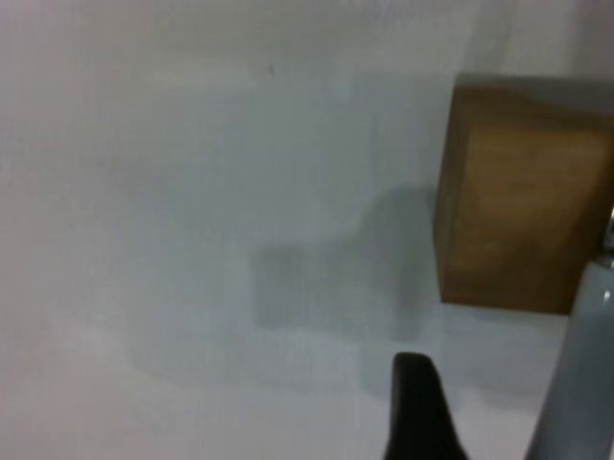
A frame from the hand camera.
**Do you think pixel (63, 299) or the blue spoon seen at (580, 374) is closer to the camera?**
blue spoon seen at (580, 374)

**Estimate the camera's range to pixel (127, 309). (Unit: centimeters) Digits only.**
15.6

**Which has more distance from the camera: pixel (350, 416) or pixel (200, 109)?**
pixel (350, 416)

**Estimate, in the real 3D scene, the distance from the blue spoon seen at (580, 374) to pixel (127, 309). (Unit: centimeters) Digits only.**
11.1

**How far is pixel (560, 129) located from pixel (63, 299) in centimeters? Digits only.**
12.8

